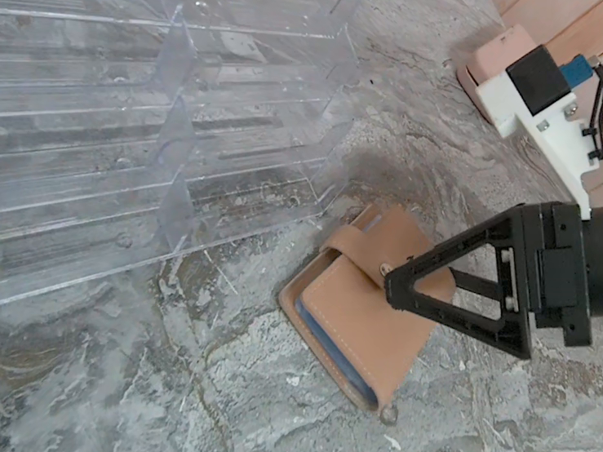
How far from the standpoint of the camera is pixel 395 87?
439 millimetres

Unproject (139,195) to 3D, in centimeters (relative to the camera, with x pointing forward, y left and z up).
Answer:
(28.6, 7.3, 1.5)

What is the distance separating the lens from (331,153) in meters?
0.368

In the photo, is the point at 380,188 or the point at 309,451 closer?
the point at 309,451

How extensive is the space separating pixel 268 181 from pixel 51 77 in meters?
0.113

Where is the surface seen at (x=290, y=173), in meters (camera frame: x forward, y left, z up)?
(0.341, 0.004, 0.030)

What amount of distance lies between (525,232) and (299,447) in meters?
0.144

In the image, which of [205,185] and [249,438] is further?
[205,185]

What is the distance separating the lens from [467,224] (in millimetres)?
421

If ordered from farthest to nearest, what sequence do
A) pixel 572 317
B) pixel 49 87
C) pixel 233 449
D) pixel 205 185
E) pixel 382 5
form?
pixel 382 5 → pixel 205 185 → pixel 49 87 → pixel 233 449 → pixel 572 317

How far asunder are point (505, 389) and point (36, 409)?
0.905 feet

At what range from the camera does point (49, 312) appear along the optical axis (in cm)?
24.8

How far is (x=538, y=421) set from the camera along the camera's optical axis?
14.79 inches

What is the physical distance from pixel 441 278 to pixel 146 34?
0.682 ft

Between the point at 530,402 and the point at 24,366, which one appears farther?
the point at 530,402

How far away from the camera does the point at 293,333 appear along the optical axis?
0.301 meters

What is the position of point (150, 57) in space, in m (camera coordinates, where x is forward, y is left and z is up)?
(0.322, 0.078, 0.088)

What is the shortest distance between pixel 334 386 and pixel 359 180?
0.432ft

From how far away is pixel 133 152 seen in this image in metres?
0.293

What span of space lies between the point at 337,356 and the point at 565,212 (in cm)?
14.1

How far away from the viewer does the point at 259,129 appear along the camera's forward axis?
0.342 m

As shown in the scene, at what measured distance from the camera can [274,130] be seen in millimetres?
349

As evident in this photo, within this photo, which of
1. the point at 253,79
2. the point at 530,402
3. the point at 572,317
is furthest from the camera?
the point at 530,402
